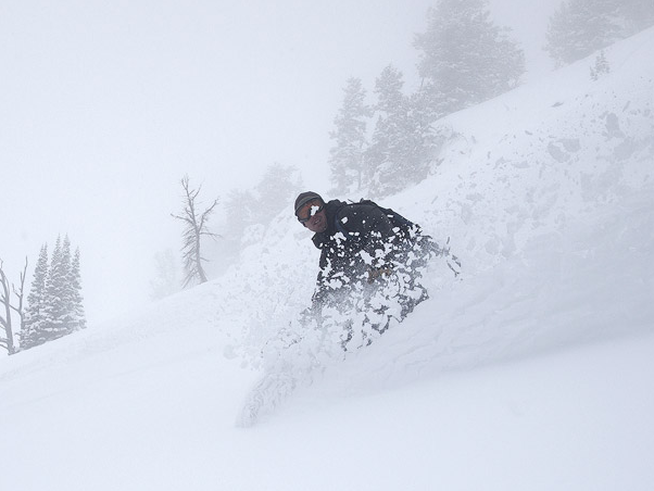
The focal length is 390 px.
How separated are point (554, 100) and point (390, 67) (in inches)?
382

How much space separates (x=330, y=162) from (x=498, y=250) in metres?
27.7

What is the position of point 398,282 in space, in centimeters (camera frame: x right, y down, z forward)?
(67, 35, 375)

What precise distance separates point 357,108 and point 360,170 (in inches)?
216

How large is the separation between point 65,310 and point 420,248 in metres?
23.8

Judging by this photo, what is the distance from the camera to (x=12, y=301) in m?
19.3

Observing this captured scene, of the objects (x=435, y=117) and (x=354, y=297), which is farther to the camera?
(x=435, y=117)

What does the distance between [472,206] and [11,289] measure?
889 inches

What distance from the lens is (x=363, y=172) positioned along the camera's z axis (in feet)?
101

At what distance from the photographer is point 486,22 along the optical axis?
2981 centimetres

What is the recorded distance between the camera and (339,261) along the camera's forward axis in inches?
153

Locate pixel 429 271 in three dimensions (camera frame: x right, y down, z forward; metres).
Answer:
(1.01, 0.25, 3.90)

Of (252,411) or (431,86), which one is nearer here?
(252,411)

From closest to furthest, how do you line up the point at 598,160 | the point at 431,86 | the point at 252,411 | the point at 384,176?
the point at 252,411
the point at 598,160
the point at 384,176
the point at 431,86

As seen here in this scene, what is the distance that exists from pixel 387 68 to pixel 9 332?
82.9 feet

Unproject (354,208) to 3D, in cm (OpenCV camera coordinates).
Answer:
(27, -37, 387)

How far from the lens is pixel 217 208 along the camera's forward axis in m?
48.4

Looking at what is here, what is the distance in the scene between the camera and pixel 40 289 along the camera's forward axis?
2321cm

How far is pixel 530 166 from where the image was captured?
4.48 metres

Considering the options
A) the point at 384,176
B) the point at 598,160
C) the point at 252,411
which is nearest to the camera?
the point at 252,411

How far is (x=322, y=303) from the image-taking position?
3.66 meters

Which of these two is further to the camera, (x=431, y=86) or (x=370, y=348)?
(x=431, y=86)

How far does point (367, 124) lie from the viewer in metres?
35.3
